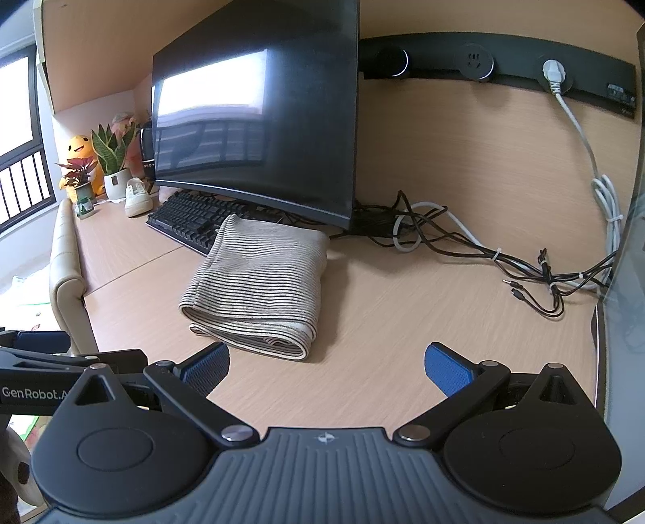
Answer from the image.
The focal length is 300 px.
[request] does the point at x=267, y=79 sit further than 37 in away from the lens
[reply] no
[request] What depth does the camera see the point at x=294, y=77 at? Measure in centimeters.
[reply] About 35.6 cm.
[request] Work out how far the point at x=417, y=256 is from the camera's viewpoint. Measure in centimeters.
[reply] 50.1 cm, roughly.
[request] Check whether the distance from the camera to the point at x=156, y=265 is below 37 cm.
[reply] no
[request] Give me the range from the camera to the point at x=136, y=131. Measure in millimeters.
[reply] 1043 mm or so.
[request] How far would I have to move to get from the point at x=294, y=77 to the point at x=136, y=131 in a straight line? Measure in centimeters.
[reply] Roughly 112.1 cm.
